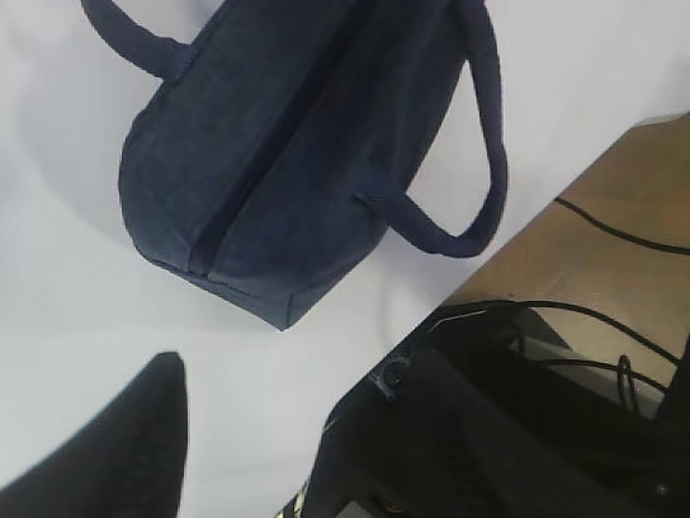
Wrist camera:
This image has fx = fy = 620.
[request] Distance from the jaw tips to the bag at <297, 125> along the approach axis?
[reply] Around 18.5 cm.
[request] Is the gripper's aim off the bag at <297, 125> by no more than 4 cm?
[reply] Yes.
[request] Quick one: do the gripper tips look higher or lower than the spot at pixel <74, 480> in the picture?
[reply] Higher.
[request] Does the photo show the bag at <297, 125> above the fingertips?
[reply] Yes.
